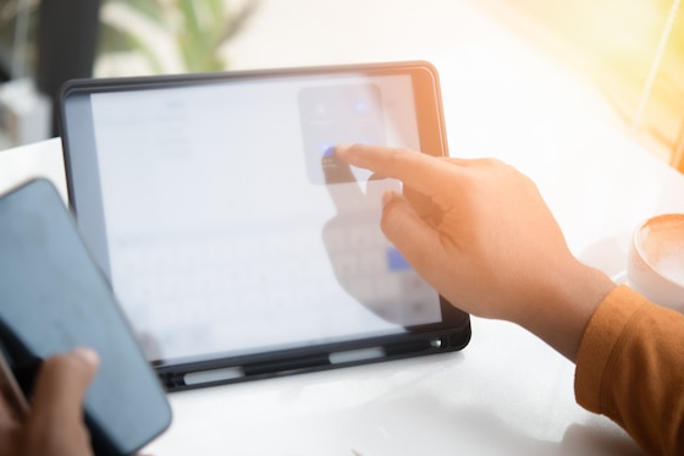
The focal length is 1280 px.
**Question:** Which is nearest the camera out of the smartphone located at [55, 313] and the tablet?
**Answer:** the smartphone

**Question:** For my lab report, what is the width of the tablet in centimeters?
**Answer:** 25.6 centimetres

